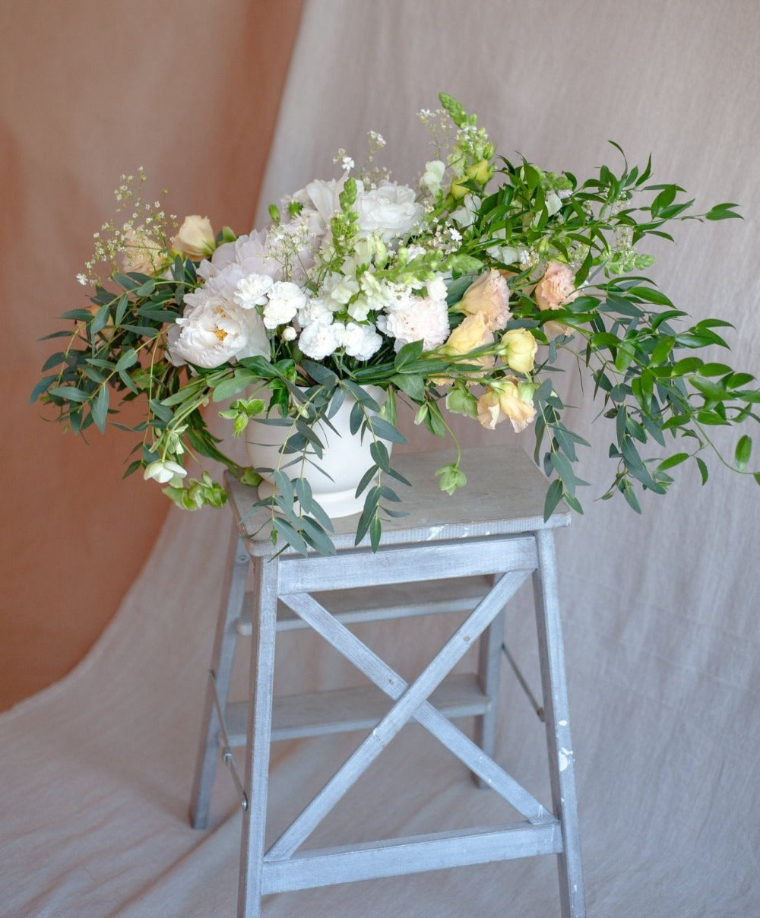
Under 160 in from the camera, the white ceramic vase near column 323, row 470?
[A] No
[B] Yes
B

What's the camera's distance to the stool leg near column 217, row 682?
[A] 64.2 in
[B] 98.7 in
B

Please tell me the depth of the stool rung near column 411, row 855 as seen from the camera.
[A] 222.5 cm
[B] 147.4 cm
A

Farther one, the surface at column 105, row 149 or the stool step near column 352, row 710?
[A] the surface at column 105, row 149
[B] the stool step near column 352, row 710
A

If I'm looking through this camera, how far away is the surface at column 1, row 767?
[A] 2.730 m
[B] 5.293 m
A

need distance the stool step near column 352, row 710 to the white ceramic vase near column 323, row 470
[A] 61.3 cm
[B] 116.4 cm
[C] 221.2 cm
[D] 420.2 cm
A

